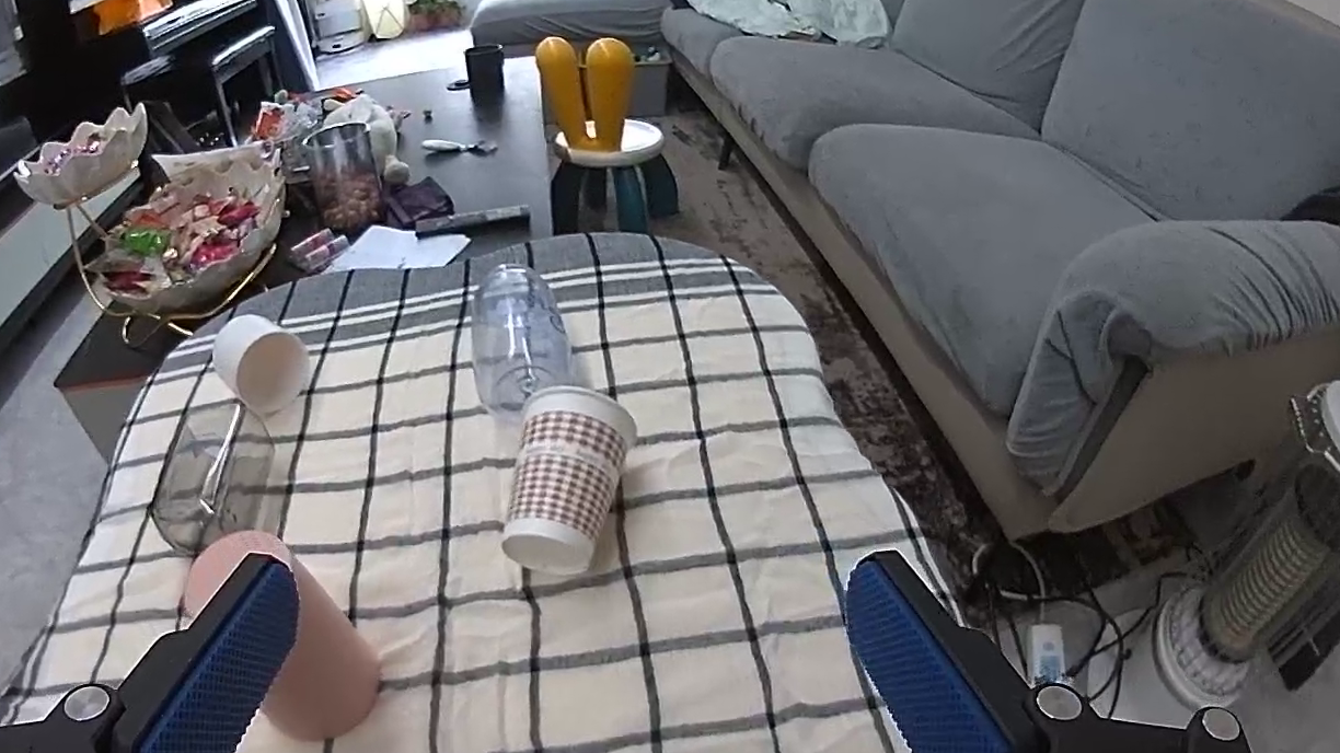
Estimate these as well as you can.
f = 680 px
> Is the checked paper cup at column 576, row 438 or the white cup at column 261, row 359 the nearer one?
checked paper cup
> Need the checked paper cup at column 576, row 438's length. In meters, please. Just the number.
0.109
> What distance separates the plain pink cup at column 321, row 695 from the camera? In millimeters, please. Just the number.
285
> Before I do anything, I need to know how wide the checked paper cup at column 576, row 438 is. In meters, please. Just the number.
0.057
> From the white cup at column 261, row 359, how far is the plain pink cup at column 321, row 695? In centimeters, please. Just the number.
28.0
